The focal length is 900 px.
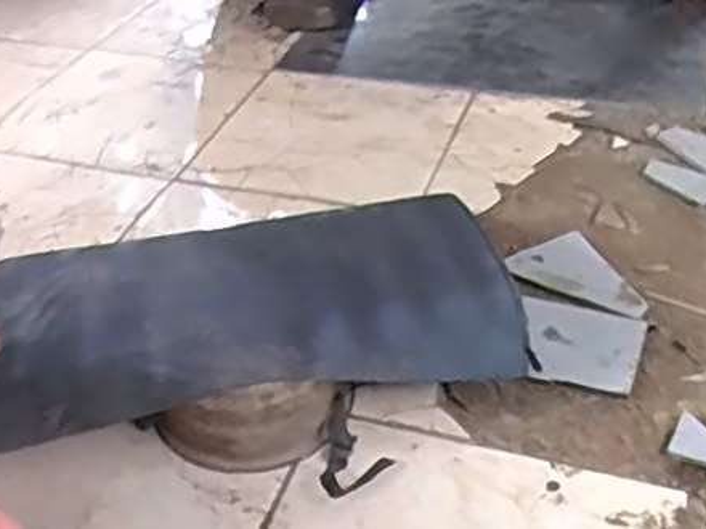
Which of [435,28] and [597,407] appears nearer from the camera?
[597,407]

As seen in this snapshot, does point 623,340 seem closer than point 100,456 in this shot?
No

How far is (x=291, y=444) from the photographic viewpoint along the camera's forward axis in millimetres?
955

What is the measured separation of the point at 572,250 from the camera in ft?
3.954

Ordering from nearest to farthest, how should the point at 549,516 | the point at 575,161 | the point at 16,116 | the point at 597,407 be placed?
1. the point at 549,516
2. the point at 597,407
3. the point at 575,161
4. the point at 16,116

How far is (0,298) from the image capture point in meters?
1.006

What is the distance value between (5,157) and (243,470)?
0.768 m

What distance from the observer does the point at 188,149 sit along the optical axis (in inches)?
57.72

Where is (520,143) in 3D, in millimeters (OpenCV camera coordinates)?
(261, -188, 1400)

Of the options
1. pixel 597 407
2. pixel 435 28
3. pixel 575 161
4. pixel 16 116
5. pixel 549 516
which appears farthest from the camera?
pixel 435 28

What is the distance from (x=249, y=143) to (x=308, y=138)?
0.098 m

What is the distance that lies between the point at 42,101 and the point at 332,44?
549mm

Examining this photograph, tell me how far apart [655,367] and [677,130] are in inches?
19.71

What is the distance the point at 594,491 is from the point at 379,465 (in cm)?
22.0

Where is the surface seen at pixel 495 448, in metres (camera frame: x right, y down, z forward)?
(0.154, 0.199, 0.977)

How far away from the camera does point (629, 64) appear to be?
1.538 metres

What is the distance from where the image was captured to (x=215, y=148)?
1455mm

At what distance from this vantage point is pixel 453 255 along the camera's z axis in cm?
104.5

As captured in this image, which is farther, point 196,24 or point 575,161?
point 196,24

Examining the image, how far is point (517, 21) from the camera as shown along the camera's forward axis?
1722mm

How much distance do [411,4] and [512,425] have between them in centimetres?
105.7

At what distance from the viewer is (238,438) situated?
37.08 inches

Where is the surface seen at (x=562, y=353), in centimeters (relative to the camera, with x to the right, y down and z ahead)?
(24.5, 10.4, 105.5)
